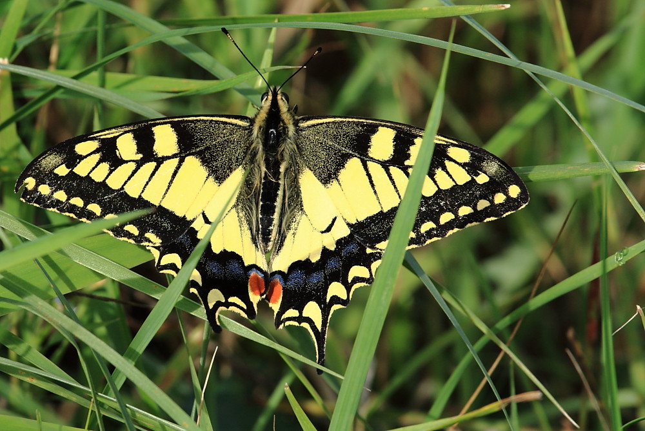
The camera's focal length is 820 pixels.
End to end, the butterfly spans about three inches.
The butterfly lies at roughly five inches from the camera.
